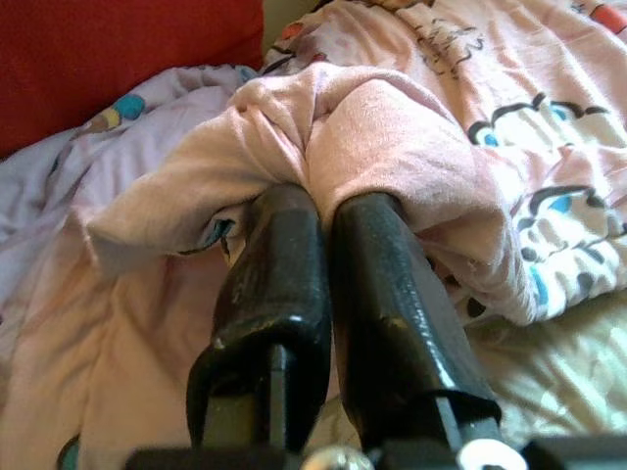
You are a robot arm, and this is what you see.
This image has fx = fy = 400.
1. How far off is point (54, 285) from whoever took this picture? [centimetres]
roughly 28.9 centimetres
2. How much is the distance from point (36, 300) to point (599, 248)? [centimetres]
roughly 44.1 centimetres
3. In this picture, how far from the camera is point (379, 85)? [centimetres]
roughly 11.3 centimetres
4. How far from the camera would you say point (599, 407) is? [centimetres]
roughly 29.4 centimetres
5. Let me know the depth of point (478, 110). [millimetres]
roughly 464 millimetres
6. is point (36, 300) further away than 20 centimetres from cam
yes
